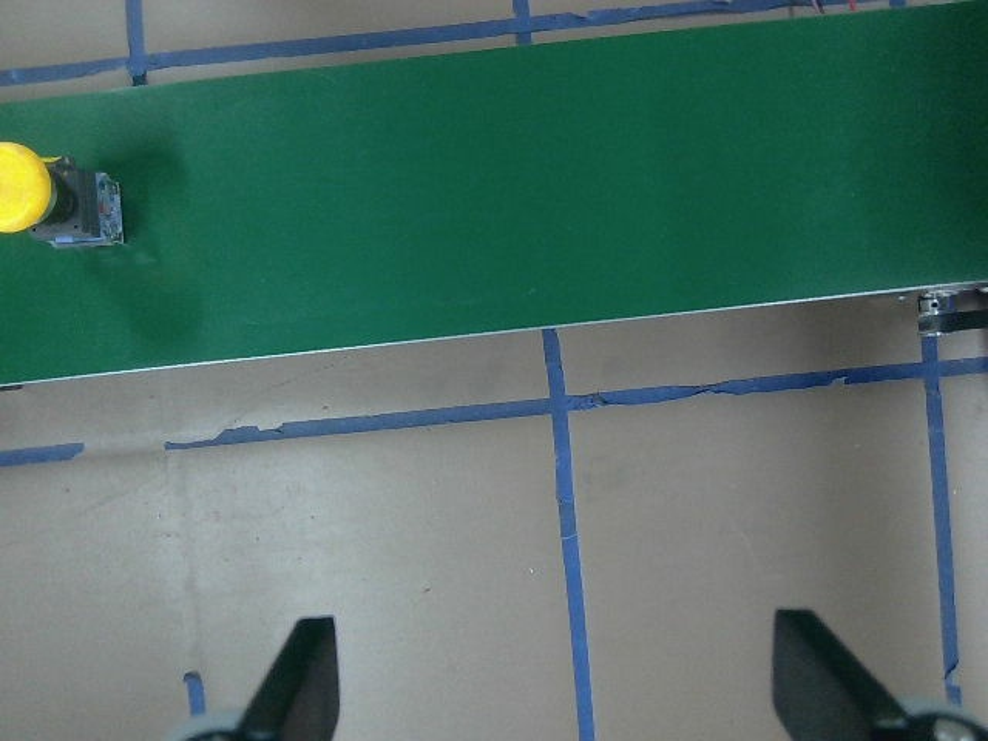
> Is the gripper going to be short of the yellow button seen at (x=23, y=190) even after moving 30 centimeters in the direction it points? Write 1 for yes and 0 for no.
0
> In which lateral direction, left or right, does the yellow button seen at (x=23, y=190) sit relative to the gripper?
left
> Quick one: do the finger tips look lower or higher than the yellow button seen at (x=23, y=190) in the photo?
lower
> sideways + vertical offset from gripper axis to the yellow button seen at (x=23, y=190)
21.7 centimeters left / 11.8 centimeters up
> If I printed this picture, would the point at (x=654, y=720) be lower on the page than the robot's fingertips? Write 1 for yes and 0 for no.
1
